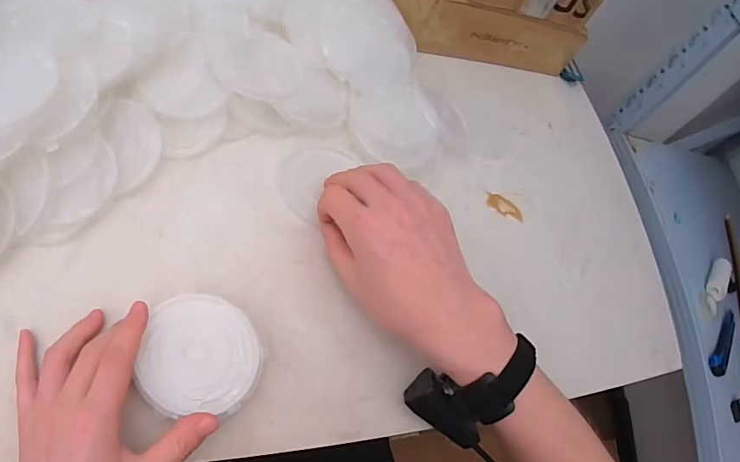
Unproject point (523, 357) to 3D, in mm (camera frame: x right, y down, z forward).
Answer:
(119, 89, 378)

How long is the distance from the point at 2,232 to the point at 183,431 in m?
0.206

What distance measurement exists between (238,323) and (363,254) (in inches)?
4.00

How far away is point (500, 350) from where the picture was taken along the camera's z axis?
36.6 cm

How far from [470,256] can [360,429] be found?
20.6 cm

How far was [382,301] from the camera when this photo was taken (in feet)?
1.250

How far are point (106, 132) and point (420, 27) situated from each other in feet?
1.247

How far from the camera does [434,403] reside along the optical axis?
15.28 inches

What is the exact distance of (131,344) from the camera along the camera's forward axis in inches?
12.25

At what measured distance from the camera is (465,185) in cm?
54.5

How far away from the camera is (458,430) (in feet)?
1.290

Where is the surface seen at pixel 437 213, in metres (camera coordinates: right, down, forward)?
(0.052, -0.014, 0.403)

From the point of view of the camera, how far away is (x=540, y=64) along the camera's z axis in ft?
2.278

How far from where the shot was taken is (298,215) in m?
0.450

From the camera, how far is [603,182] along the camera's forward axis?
66.0 cm

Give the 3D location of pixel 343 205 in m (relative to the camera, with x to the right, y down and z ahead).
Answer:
(-0.020, -0.019, 0.400)

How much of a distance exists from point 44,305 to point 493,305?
0.337 meters
